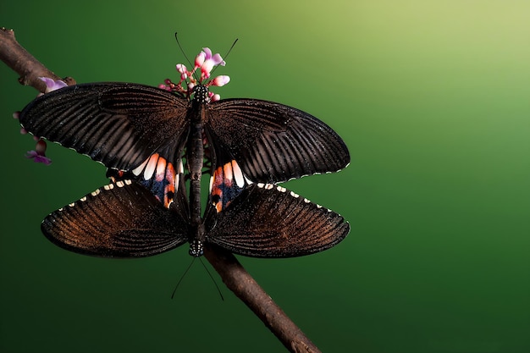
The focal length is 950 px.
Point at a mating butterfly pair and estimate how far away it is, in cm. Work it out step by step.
Location: (162, 159)
Opposite edges: (22, 124), (347, 223)
Size in the image = √((347 - 22)² + (223 - 124)²) = 340 px
True size ≈ 9.4 cm
Distance = focal length × true size / size in the image = 950 × 9.4 / 340 = 26.3 cm
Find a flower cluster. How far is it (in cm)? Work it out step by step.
Location: (202, 79)
Opposite edges: (163, 89), (225, 63)
Size in the image = √((225 - 163)² + (89 - 63)²) = 67 px
True size ≈ 2.0 cm
Distance = focal length × true size / size in the image = 950 × 2.0 / 67 = 28.4 cm
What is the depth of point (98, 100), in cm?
26.2
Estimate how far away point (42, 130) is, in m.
0.255
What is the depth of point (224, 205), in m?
0.260
